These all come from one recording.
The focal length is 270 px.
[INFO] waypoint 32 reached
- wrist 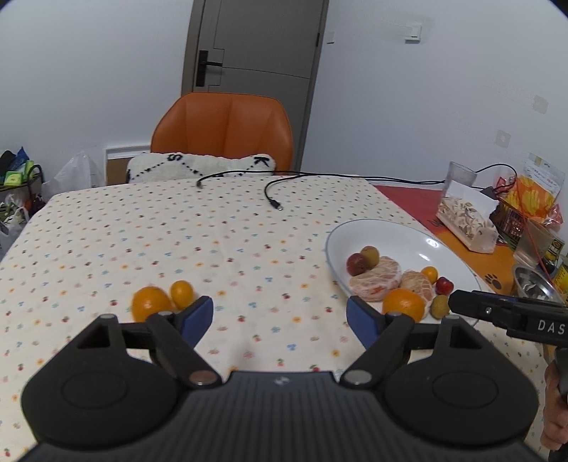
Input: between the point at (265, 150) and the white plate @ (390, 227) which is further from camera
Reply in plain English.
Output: The point at (265, 150), I'd say.
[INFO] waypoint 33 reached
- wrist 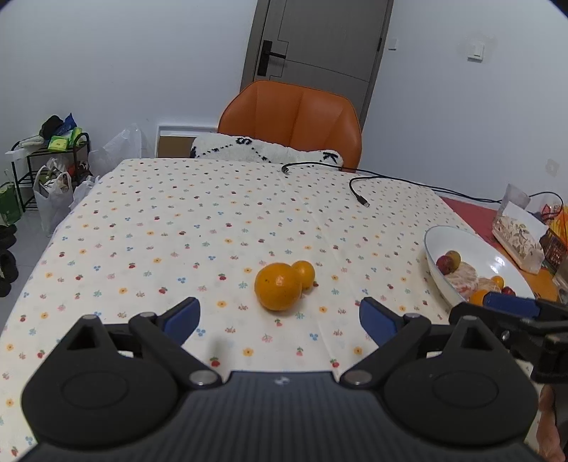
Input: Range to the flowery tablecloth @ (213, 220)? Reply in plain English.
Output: It's roughly 30.9 cm from the lens.
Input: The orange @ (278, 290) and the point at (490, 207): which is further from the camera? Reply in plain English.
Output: I'd go with the point at (490, 207).
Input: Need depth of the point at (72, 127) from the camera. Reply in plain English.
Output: It's 118.5 cm away.
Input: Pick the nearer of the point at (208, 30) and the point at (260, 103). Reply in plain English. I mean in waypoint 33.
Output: That's the point at (260, 103).
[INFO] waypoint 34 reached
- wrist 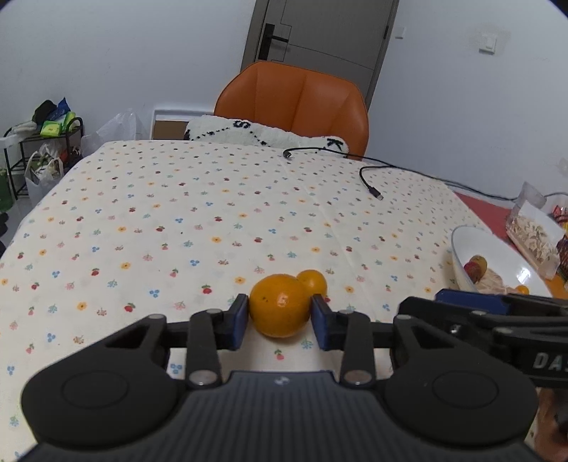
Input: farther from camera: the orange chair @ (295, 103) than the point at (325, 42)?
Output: no
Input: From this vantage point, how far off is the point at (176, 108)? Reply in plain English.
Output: 136.6 cm or so.
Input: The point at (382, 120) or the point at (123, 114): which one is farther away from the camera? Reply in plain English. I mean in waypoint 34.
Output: The point at (382, 120) is farther.
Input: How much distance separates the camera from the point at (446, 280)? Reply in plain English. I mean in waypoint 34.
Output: About 24.6 cm.
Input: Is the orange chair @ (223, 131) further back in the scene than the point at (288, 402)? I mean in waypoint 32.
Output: yes
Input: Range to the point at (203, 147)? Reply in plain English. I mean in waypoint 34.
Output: Around 38.5 cm.
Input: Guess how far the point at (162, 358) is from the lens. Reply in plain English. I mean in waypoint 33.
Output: About 6.6 cm.
